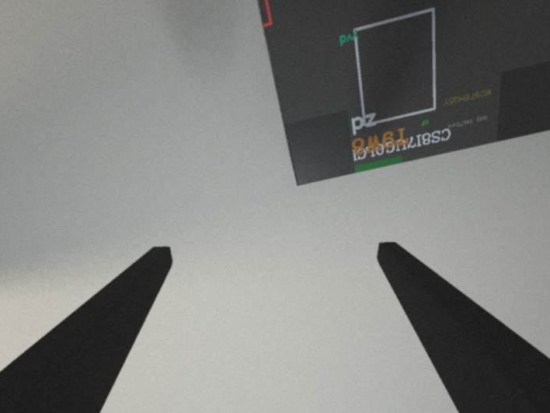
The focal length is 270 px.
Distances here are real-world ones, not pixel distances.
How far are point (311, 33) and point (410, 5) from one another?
0.155ft

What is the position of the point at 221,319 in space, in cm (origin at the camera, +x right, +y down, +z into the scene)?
(-5.7, 12.0, 28.8)

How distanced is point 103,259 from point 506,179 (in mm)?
370

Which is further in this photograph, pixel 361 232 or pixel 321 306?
pixel 321 306

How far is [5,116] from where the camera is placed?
8.35 inches

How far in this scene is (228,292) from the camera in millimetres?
275

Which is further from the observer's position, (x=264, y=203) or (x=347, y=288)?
(x=347, y=288)

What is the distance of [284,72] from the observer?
137 mm

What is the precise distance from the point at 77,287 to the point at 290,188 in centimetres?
23.7

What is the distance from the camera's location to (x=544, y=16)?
12.9 centimetres

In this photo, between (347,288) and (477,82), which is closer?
(477,82)

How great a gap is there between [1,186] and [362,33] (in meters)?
0.303

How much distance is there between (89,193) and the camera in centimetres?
23.6

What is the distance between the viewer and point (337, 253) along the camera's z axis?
0.847 feet

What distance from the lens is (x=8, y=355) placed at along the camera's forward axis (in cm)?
30.7

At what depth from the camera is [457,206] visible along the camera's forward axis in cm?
24.1

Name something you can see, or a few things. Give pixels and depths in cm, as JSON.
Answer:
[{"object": "box", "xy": [406, 76], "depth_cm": 13.8}]

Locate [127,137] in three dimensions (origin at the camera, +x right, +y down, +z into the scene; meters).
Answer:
(-0.119, -0.055, 0.218)
